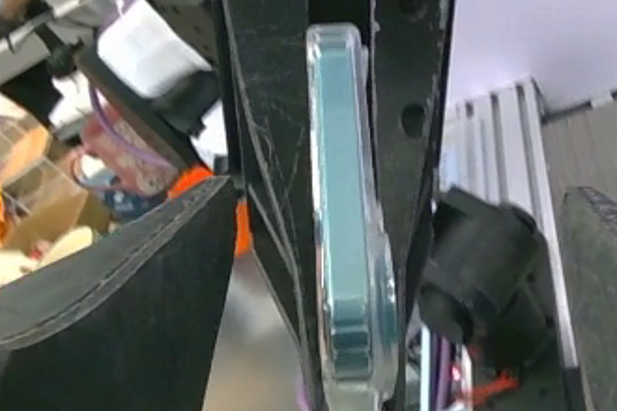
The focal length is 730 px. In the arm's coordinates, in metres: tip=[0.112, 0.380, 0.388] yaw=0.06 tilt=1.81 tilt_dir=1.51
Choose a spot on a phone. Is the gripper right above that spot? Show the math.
Phone: pixel (346, 266)
Spot straight below the gripper: (394, 203)
Error right in the picture ~ -0.003 m
Error up in the picture ~ -0.024 m
Picture right, in the arm's axes = (cos(yaw), sin(yaw)) = (cos(0.06), sin(0.06)) = (0.998, 0.060)
Picture up, in the arm's axes = (-sin(yaw), cos(yaw)) = (-0.060, 0.998)
Move = error right * picture right + error up * picture up = -0.003 * (0.998, 0.060) + (-0.024) * (-0.060, 0.998) = (-0.002, -0.024) m
Target = tip + move = (0.112, 0.380) + (-0.002, -0.024) = (0.110, 0.356) m
Length of the move = sqrt((-0.002)**2 + (-0.024)**2) = 0.024 m
Lined up (within 0.02 m)? 0.024 >= 0.02, so no
